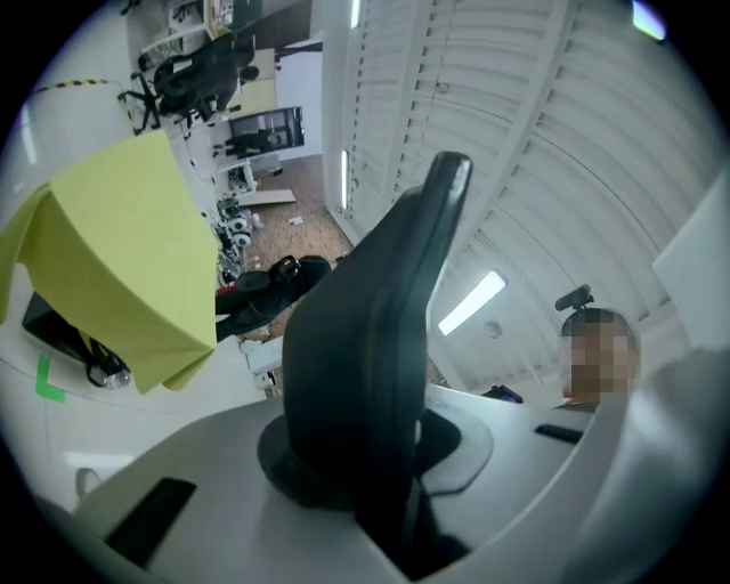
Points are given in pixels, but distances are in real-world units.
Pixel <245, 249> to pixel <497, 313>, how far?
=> Estimated: 16.0 feet.
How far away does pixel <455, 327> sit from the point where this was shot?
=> Roughly 6.3 feet.
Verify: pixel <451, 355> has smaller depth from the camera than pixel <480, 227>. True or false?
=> False.
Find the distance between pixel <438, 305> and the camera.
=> 8.7 feet, roughly.
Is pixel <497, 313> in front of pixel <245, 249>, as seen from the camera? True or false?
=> True.
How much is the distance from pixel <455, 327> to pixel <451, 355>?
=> Close to 3.3 feet.
